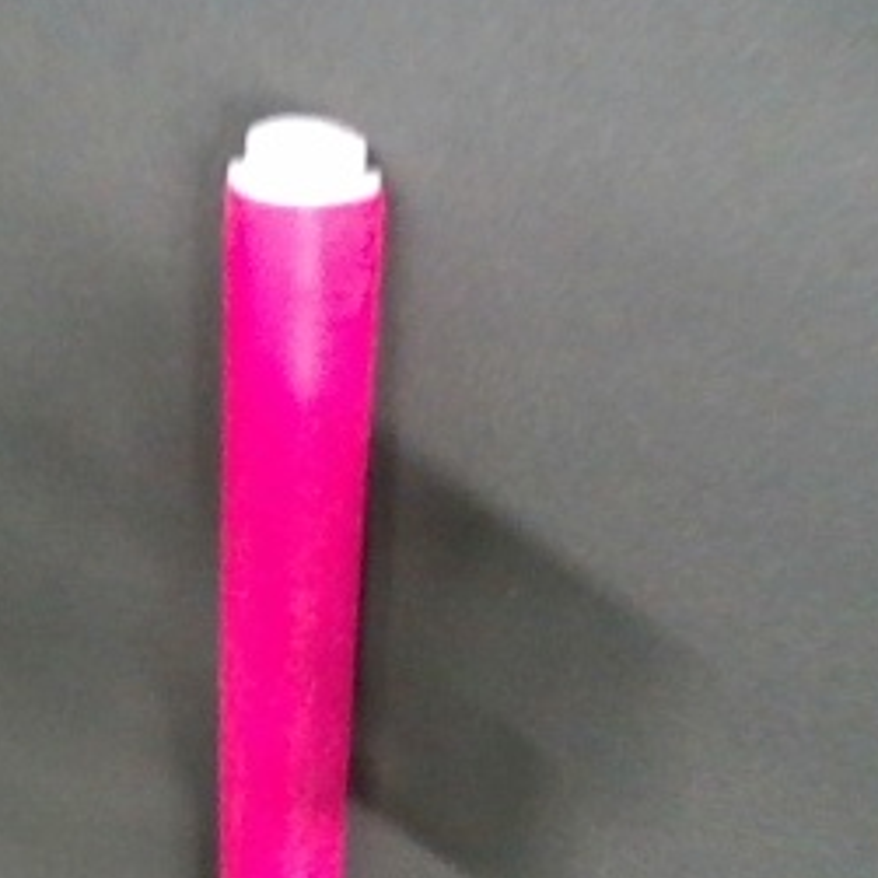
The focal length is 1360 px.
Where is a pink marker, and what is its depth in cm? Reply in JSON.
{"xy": [302, 183], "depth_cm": 13.6}
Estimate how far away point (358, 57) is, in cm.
13.7
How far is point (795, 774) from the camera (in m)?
0.164
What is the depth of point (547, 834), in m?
0.172
